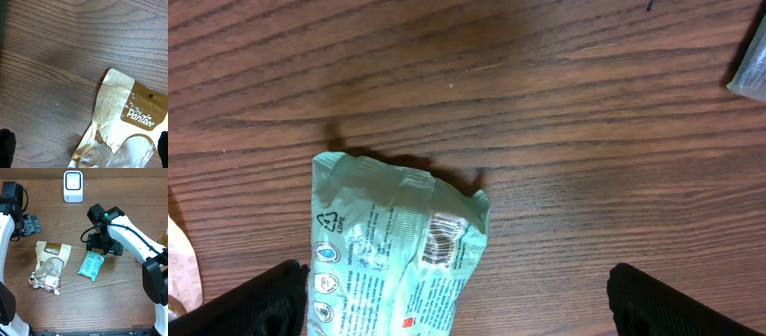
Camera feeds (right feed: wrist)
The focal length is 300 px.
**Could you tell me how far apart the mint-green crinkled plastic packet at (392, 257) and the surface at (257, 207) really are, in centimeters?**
About 7.8 cm

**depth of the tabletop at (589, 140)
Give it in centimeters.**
About 13.1 cm

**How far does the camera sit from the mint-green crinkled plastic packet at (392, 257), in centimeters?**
About 13.3 cm

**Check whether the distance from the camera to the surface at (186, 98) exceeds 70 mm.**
Yes

